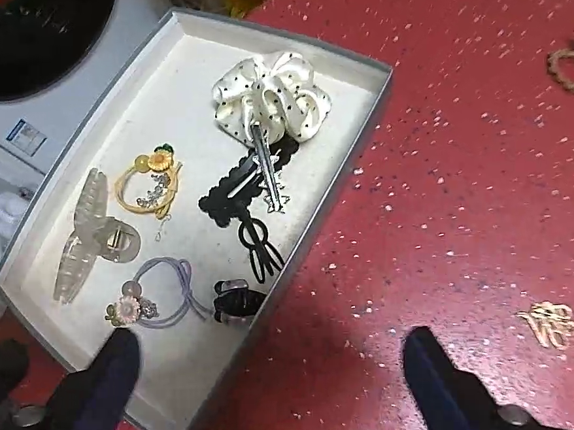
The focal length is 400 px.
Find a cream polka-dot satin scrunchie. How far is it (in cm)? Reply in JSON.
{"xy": [271, 90], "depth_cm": 24.3}
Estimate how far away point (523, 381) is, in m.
0.21
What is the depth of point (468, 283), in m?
0.24
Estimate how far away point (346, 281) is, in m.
0.26
